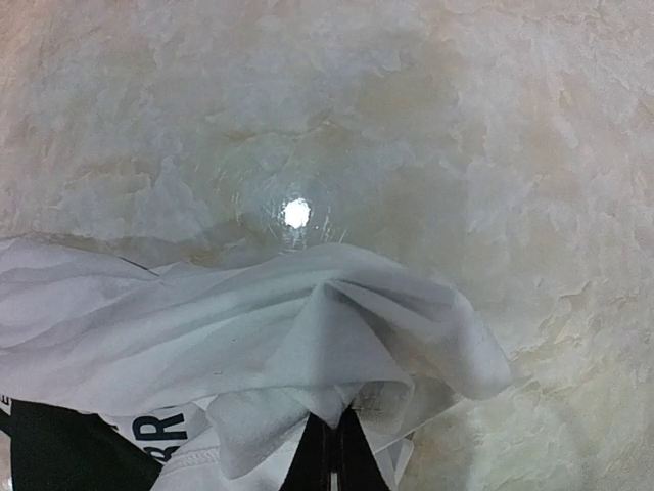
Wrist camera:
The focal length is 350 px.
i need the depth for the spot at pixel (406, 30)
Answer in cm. 19.3cm, roughly.
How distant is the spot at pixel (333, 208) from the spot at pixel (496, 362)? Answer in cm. Looks like 12.6cm.
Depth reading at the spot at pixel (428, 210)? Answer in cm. Depth: 18.4cm.
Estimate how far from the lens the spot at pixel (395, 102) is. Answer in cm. I'd say 18.9cm.
